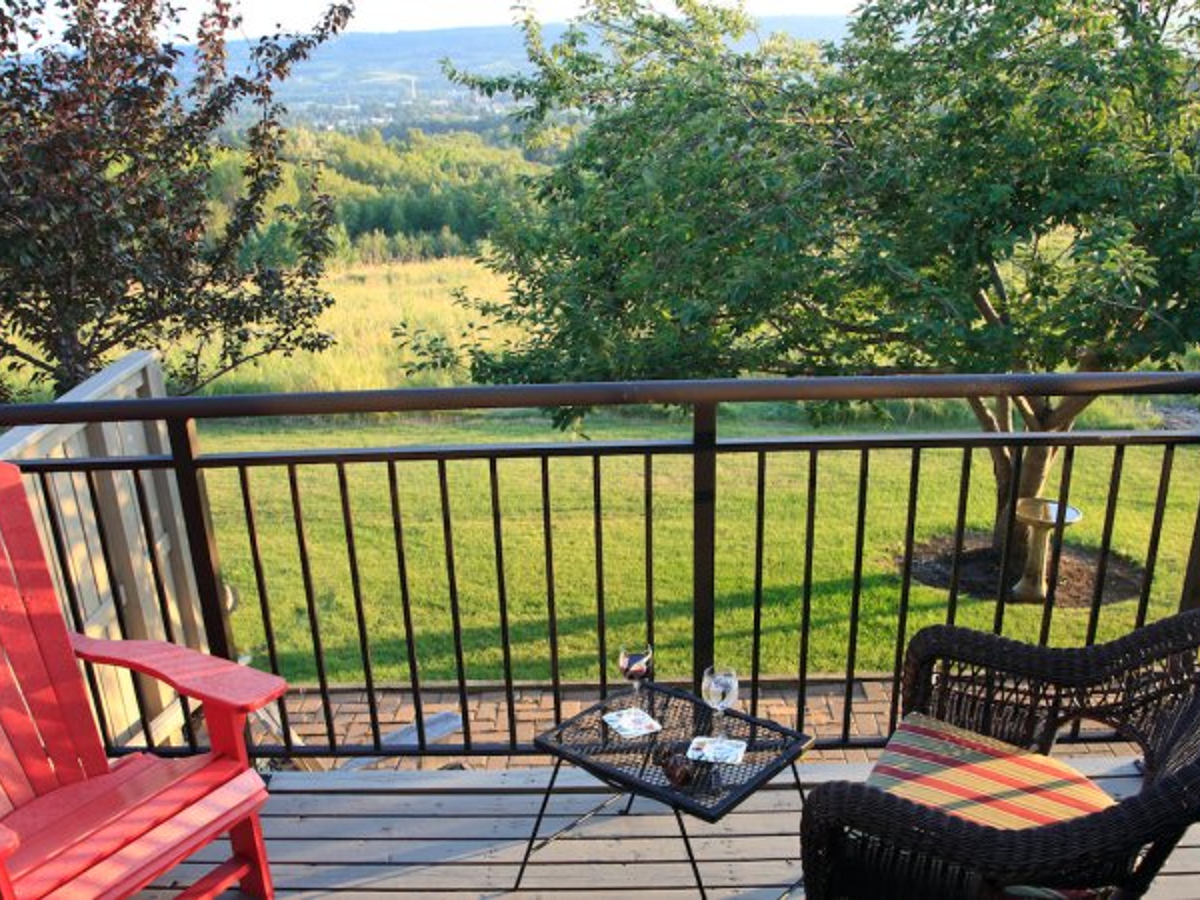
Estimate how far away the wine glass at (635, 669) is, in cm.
247.7
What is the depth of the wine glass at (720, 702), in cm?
241.4
